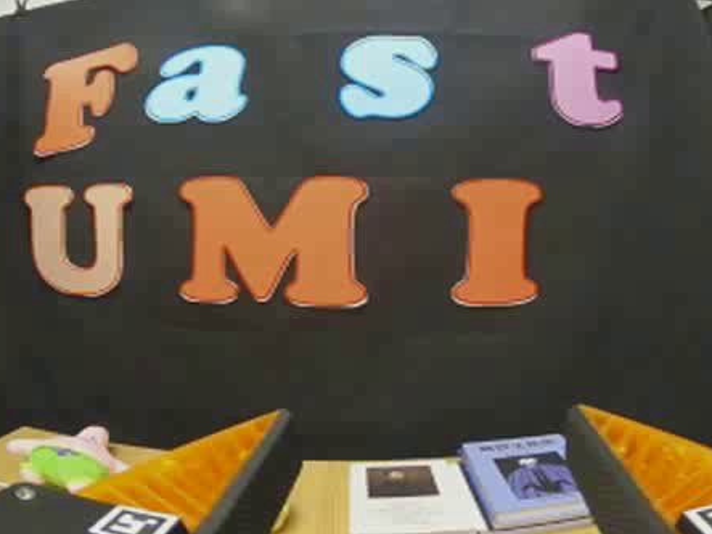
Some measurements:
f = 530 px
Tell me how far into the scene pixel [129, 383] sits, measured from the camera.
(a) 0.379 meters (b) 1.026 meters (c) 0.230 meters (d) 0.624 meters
b
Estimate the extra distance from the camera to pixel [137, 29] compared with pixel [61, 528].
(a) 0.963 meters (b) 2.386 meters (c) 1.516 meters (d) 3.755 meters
a
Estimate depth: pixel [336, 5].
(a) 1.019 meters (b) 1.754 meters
a
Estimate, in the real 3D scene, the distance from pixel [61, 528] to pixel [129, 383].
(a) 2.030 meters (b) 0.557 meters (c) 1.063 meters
c
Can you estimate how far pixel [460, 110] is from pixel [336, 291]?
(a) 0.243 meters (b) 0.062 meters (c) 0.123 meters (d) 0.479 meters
d
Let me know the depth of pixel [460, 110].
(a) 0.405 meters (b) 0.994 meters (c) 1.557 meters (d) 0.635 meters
b
